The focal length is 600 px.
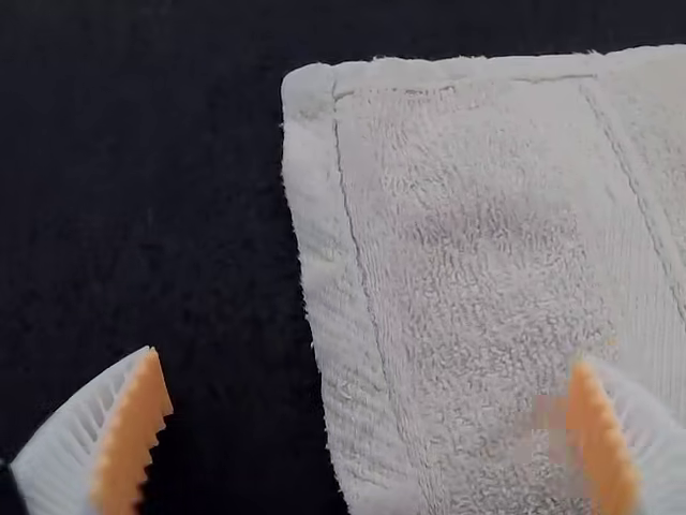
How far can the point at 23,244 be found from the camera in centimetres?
12.7

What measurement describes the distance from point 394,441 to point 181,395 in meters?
0.044

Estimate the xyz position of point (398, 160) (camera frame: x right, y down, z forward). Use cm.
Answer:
(0.7, -2.5, 13.8)

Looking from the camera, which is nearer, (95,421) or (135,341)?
(95,421)

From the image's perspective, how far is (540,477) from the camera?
10.7 cm

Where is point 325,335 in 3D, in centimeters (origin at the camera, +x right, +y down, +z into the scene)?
(-0.9, 1.4, 12.0)

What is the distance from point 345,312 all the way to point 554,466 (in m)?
0.054

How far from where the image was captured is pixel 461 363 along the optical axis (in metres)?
0.117

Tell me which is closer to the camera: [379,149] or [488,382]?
[488,382]

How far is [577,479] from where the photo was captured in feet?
0.350

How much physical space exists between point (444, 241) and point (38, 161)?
0.112 metres

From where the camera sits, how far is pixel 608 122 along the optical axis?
146 mm

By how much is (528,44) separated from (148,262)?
0.122 meters

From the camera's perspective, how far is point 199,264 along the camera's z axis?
0.413 ft

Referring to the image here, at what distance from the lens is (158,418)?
0.106 meters

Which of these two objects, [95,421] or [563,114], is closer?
[95,421]

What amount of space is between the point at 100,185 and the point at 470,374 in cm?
10.0

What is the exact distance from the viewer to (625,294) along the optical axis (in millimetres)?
125

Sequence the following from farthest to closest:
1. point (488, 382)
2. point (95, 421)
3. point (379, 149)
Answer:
point (379, 149) > point (488, 382) > point (95, 421)

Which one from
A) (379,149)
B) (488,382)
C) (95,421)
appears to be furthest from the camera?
(379,149)

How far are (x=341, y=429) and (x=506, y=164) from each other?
73 millimetres

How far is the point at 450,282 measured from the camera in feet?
0.410

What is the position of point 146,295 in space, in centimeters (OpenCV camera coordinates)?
(-4.9, 0.6, 12.2)
